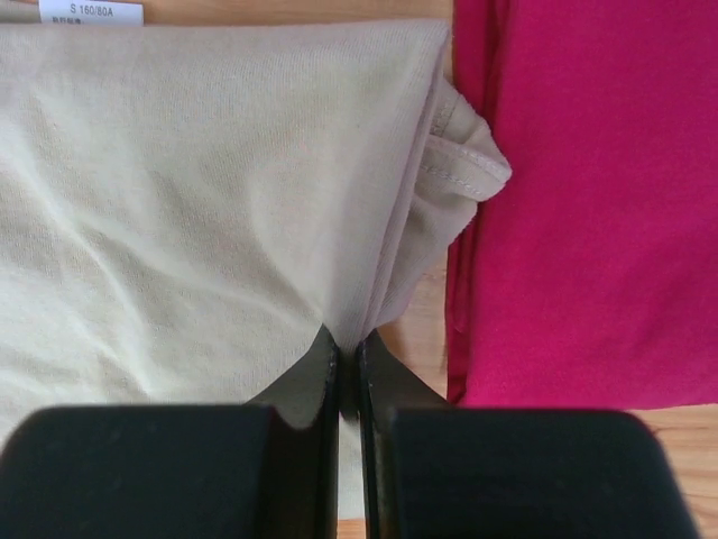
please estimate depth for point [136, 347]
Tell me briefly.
Roughly 171 millimeters from the viewpoint.

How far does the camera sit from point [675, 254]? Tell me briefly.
Looks like 146 millimeters.

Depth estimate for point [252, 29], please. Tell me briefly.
129 millimeters from the camera.

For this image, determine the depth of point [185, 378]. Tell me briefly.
176 millimeters from the camera.

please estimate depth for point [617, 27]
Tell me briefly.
Point [617, 27] sits about 115 millimeters away.

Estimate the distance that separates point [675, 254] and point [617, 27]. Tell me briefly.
About 77 millimeters, straight-line.

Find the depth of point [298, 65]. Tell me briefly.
Looks like 128 millimeters.

